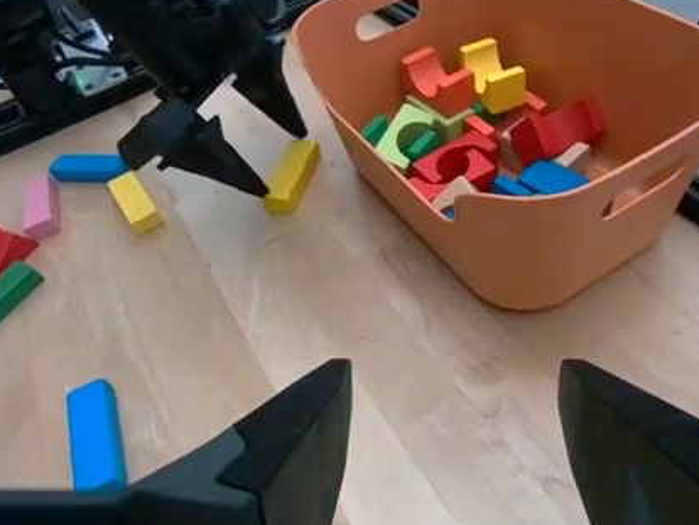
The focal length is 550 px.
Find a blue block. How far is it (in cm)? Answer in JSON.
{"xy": [98, 461], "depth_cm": 31.6}
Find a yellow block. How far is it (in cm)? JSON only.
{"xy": [301, 157], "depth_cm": 46.4}
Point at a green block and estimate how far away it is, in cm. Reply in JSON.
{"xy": [12, 287], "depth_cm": 41.9}
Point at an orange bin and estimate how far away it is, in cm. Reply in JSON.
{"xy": [600, 48], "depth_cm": 38.0}
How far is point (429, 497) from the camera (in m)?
0.291
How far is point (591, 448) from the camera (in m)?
0.090
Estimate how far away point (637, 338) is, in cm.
33.0
